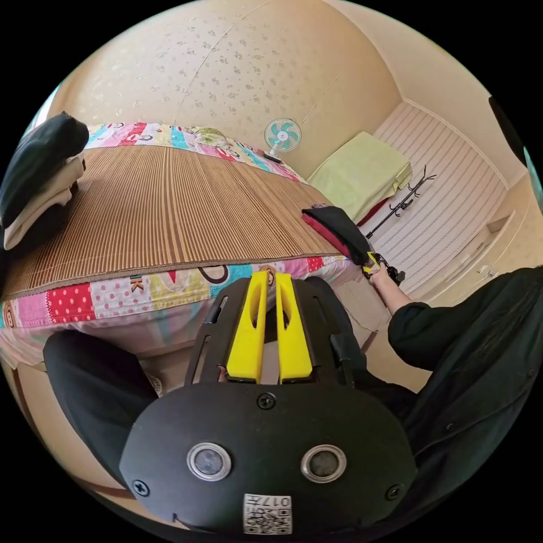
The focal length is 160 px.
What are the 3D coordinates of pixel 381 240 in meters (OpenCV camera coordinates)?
(1.516, -0.522, 1.939)

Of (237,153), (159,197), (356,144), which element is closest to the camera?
(159,197)

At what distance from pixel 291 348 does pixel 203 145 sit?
4.301ft

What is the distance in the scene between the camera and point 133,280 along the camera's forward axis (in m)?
0.209

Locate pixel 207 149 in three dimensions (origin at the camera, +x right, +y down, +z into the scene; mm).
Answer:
(-440, -842, 798)

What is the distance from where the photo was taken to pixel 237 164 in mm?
813

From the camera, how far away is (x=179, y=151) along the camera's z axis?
1.908 ft

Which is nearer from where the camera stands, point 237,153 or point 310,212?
point 310,212

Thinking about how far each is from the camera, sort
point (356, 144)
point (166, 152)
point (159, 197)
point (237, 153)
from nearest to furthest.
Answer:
point (159, 197)
point (166, 152)
point (237, 153)
point (356, 144)

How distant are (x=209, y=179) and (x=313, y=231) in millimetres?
496

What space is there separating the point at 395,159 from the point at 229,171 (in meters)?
2.037

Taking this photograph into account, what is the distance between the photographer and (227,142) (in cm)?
99.7

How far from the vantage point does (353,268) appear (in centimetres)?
81.2

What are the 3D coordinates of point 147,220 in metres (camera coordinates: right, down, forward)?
(-0.291, -0.129, 0.283)

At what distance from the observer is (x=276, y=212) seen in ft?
2.022

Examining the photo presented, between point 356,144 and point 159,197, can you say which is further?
point 356,144

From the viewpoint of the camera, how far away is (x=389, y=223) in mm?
1795

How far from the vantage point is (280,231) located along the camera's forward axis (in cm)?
54.3

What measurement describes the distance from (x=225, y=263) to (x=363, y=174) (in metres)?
2.188

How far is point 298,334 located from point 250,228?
44.2 centimetres

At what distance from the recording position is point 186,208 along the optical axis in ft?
1.222

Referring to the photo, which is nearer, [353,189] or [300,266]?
[300,266]

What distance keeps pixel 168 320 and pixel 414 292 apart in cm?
256.9
